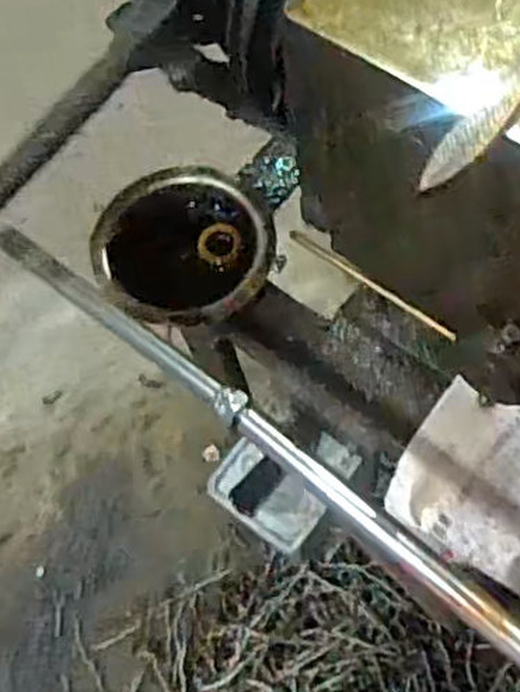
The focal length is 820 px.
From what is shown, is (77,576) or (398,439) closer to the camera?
(398,439)

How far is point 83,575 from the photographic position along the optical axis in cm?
132.5

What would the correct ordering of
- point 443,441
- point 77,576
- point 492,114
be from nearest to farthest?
point 492,114 < point 443,441 < point 77,576

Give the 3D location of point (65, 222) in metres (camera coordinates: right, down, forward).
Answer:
(-0.166, -0.109, 0.717)

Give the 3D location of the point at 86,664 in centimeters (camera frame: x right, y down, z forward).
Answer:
(-25.4, 47.0, 127.9)

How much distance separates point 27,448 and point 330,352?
90.2cm

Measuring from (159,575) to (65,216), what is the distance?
74.5 cm

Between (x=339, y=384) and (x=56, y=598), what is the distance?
2.826 feet

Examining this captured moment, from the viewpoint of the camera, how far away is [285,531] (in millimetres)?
638

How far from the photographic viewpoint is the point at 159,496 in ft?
4.391

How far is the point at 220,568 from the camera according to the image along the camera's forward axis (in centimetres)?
129.3

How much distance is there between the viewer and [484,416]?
56.9 centimetres

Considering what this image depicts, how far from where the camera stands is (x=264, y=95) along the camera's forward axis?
1.529 ft

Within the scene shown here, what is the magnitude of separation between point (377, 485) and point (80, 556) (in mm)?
813

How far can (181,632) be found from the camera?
4.125 ft

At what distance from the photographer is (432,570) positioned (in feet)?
1.340

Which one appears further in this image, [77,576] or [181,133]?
[77,576]

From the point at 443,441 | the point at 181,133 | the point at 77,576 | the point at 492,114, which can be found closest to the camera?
the point at 492,114

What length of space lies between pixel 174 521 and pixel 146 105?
0.746 metres

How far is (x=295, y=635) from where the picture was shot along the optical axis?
1174mm

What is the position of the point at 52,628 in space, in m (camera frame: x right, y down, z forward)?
(-0.311, 0.425, 1.309)

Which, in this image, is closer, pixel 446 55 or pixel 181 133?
pixel 446 55

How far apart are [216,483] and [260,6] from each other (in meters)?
0.366
